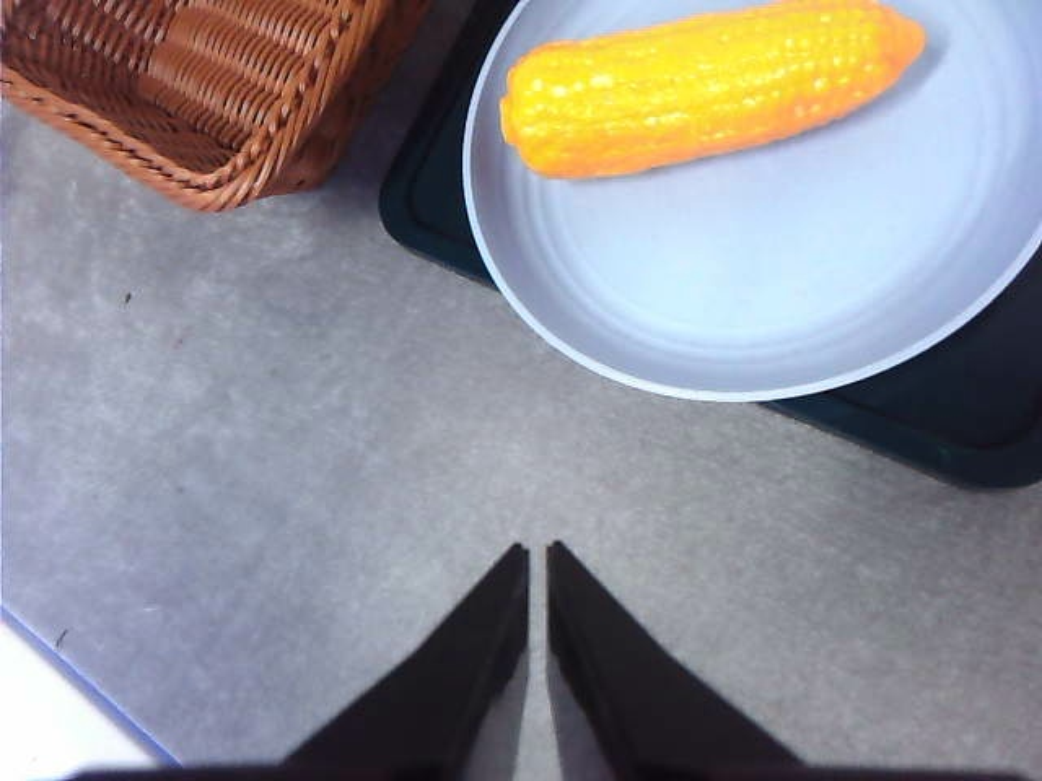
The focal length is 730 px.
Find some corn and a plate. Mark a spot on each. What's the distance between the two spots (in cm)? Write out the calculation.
Corn: at (709, 85), depth ≈ 23.7 cm
Plate: at (780, 277), depth ≈ 25.3 cm
Difference in the image plane ≈ 6.6 cm
Depth difference = 25.3 − 23.7 = 1.6 cm
Straight-line distance = √(difference in the image plane² + depth difference²) = √(6.6² + 1.6²) = 6.8 cm
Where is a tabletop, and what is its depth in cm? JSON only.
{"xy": [295, 490], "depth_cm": 30.5}
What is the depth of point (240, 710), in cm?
29.1
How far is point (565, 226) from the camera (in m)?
0.279
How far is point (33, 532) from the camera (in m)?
0.346
